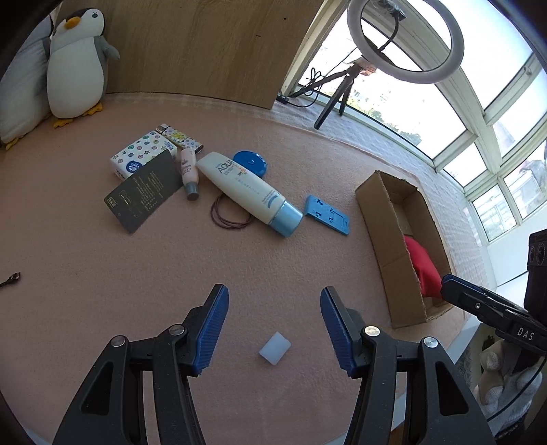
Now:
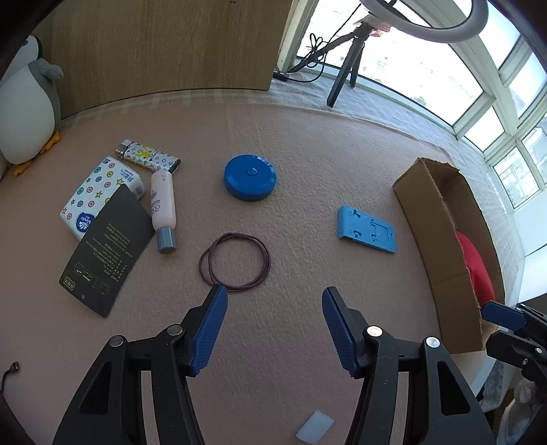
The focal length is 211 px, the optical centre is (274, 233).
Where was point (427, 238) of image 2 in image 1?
[376, 229]
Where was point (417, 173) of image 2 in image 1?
[373, 181]
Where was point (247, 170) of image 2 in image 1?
[247, 160]
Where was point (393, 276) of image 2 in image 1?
[344, 251]
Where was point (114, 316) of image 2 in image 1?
[138, 234]
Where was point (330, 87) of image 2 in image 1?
[319, 112]
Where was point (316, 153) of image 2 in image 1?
[297, 159]
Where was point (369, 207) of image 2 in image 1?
[331, 201]
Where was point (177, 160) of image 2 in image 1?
[201, 145]
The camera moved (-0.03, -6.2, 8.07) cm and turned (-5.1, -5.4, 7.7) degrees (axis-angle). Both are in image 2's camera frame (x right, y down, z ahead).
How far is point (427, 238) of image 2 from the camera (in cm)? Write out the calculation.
Match in image 1: (376, 229)
Lens distortion: too large to triangulate
Depth ≈ 20.9 cm
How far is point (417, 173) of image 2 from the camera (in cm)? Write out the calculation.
Match in image 1: (373, 181)
Lens distortion: too large to triangulate
Depth ≈ 20.9 cm
